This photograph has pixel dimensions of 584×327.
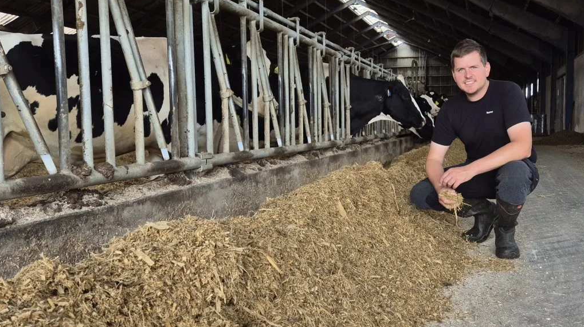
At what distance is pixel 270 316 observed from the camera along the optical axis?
1.71 m

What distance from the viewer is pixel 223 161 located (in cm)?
348

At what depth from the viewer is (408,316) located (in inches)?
84.5

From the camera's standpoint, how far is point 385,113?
8.63 m

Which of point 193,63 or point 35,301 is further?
point 193,63

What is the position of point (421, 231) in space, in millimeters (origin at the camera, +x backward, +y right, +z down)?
(-3350, 876, 459)

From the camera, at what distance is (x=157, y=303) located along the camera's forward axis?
154 cm

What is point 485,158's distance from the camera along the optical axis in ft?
10.3

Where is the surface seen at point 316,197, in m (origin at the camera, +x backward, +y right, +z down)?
(-3.10, 0.15, 0.21)

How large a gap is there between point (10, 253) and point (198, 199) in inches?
52.3

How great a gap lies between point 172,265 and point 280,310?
42 centimetres

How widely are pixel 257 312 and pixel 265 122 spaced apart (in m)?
2.99

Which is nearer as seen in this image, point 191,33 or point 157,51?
point 191,33

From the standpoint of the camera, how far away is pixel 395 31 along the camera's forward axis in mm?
29536

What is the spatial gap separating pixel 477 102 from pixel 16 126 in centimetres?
299

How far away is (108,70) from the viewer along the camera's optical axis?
2565 mm

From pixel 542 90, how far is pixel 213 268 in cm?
2250

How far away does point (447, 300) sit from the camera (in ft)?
7.97

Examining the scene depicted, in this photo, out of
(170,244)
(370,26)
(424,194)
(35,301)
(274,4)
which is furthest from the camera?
(370,26)

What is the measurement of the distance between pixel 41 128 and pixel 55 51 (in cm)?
122

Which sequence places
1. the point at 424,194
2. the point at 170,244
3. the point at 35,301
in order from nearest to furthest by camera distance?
1. the point at 35,301
2. the point at 170,244
3. the point at 424,194

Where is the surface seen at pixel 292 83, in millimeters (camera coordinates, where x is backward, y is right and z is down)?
(-5190, 7, -835)

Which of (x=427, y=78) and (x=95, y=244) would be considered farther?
(x=427, y=78)
